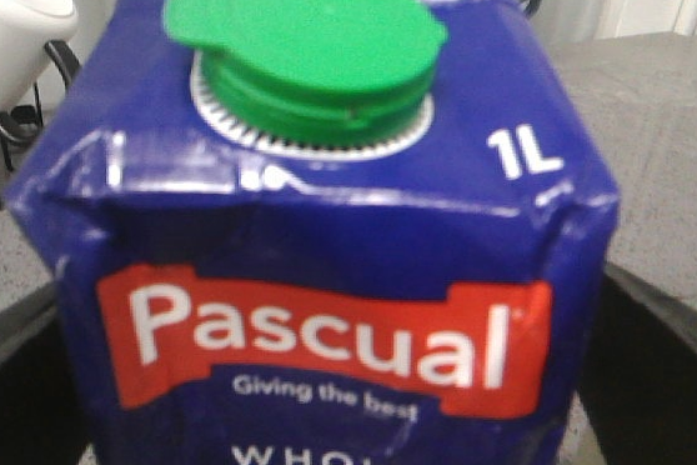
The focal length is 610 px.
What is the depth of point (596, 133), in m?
0.565
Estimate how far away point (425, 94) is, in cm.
6.6
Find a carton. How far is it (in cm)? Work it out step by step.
Pixel: (319, 261)
Edge pixels: (14, 218), (616, 218)
Size in the image = 616 - 14 = 602 px
Actual size ~ 5.9 cm
Distance from the camera = focal length * actual size / size in the image = 610 * 5.9 / 602 = 6.0 cm
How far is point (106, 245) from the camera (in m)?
0.060
